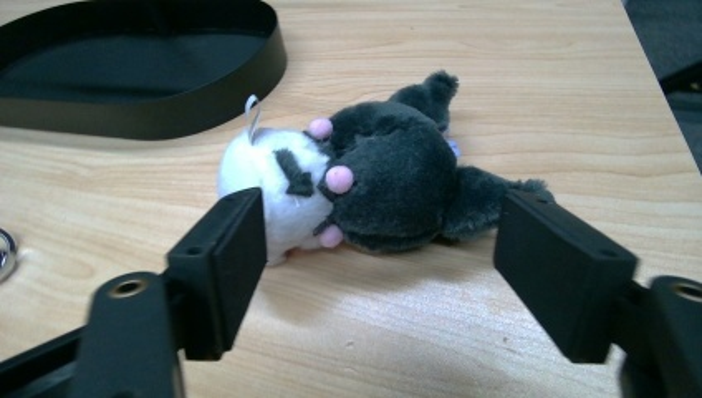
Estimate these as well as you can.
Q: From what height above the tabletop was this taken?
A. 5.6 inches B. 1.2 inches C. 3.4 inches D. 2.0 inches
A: A.
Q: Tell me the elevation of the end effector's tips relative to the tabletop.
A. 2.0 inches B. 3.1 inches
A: A.
